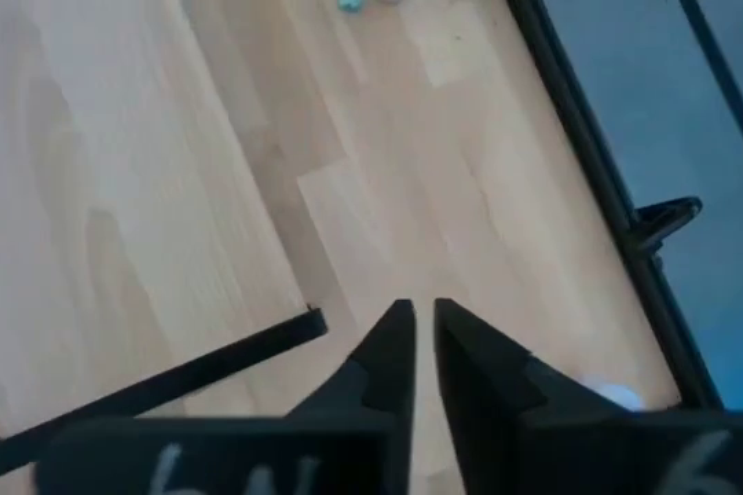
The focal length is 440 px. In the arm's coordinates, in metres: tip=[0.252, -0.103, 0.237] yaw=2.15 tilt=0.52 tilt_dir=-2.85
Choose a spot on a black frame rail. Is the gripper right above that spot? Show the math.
Black frame rail: at (3, 454)
Going straight down, the gripper lands at: (345, 311)
Offset right in the picture ≈ -0.126 m
Offset up in the picture ≈ -0.045 m
Picture right, in the arm's axes = (cos(yaw), sin(yaw)) = (cos(2.15), sin(2.15)) = (-0.547, 0.837)
Picture up, in the arm's axes = (-sin(yaw), cos(yaw)) = (-0.837, -0.547)
Move = offset right * picture right + offset up * picture up = -0.126 * (-0.547, 0.837) + (-0.045) * (-0.837, -0.547) = (0.107, -0.081) m
Goal = tip + move = (0.252, -0.103) + (0.107, -0.081) = (0.359, -0.184) m
Length of the move = sqrt(0.107^2 + (-0.081)^2) = 0.134 m
Lined up (within 0.02 m)? 0.134 >= 0.02, so no
